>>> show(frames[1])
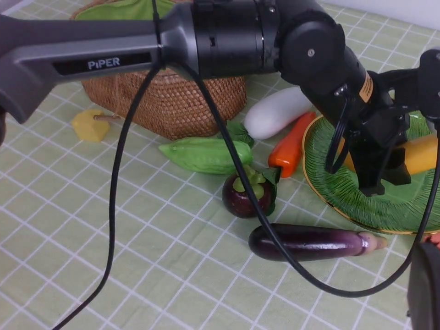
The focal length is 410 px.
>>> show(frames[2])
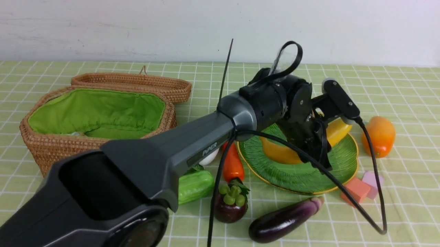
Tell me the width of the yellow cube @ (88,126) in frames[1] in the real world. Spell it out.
Five centimetres.
